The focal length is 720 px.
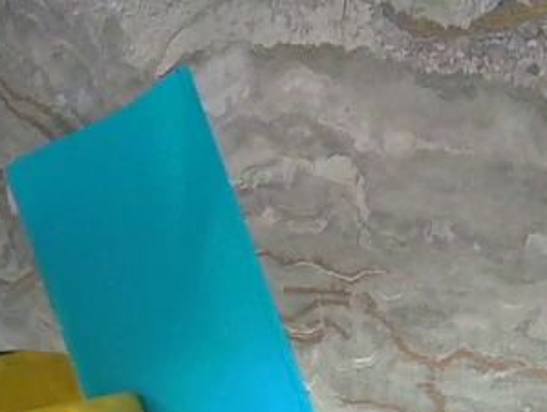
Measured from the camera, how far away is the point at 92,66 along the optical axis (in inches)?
9.14

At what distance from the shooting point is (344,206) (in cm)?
17.3

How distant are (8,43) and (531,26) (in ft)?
0.66

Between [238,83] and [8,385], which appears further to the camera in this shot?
[8,385]

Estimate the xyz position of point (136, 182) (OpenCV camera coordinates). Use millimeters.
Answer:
(-43, -7, 224)

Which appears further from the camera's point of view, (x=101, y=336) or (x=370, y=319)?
(x=101, y=336)

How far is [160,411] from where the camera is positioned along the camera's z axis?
23.2 cm

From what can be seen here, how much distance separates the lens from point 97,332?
245mm

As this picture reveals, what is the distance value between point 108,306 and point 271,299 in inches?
2.74

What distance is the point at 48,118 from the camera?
258mm

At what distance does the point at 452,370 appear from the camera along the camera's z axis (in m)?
0.16

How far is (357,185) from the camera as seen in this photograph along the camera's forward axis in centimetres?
16.9

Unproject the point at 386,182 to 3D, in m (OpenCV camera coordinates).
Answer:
(0.026, -0.005, 0.163)

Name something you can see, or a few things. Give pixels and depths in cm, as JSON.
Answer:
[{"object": "paper", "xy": [187, 372], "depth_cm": 22.3}]

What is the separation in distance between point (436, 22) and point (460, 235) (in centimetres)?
4.5

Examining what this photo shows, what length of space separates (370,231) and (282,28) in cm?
5.4

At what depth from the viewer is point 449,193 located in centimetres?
15.3

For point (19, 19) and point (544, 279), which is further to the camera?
point (19, 19)
